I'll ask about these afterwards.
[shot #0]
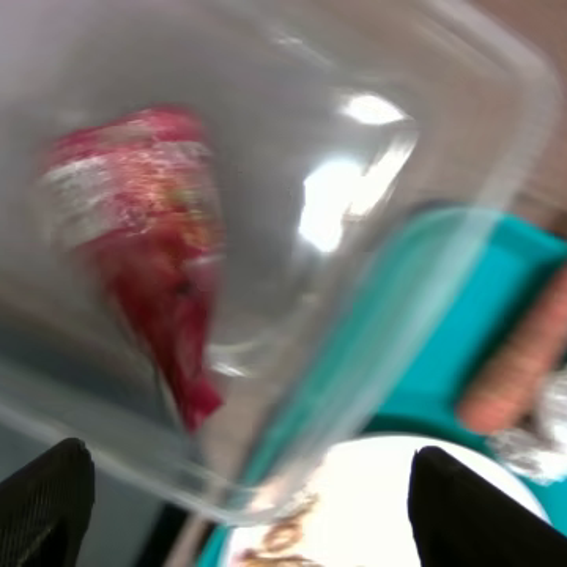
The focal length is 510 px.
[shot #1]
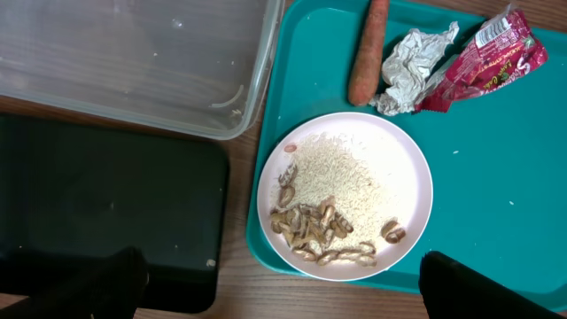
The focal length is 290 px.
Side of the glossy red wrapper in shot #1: right.
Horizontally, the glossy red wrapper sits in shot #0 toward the left.
